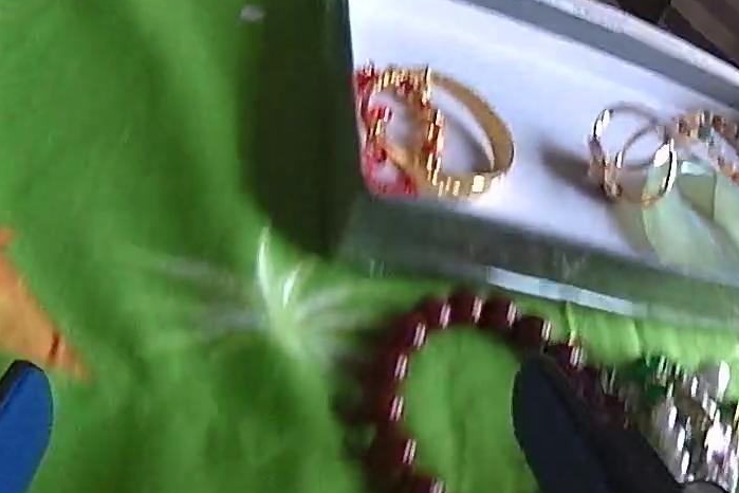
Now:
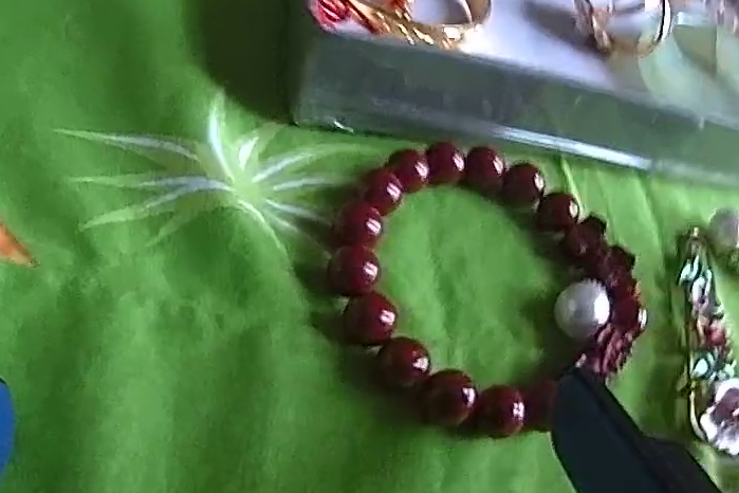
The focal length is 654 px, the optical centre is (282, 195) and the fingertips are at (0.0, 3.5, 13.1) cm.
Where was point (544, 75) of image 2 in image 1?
[558, 234]
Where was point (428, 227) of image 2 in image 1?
[446, 366]
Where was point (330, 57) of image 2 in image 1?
[370, 209]
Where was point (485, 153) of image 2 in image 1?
[501, 301]
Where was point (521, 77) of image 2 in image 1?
[537, 235]
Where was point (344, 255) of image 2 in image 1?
[372, 389]
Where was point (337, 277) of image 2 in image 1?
[366, 408]
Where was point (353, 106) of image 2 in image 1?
[387, 251]
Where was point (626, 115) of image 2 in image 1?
[627, 269]
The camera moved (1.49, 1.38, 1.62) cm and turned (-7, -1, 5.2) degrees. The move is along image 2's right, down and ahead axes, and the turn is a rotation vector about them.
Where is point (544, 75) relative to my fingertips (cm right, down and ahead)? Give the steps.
Same point in image 1: (558, 234)
Lens distortion: too large to triangulate
Depth ≈ 15.6 cm
Right of the camera ≈ 6.7 cm
Down from the camera ≈ -3.1 cm
Offset = (right, down, depth) − fingertips = (6.7, -3.1, 15.6) − (0.0, 3.5, 13.1) = (6.7, -6.6, 2.5) cm
Between the fingers? no
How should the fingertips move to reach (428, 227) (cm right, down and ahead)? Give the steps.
Same point in image 1: (446, 366)
Lens distortion: too large to triangulate
Depth ≈ 15.9 cm
Right of the camera = (x − centre x) × depth / focal length = (428 − 282) × 15.9 / 654 = 3.5 cm
Down from the camera = (y − centre y) × depth / focal length = (227 − 195) × 15.9 / 654 = 0.8 cm
Offset = (right, down, depth) − fingertips = (3.5, 0.8, 15.9) − (0.0, 3.5, 13.1) = (3.5, -2.7, 2.8) cm
Between the fingers? no
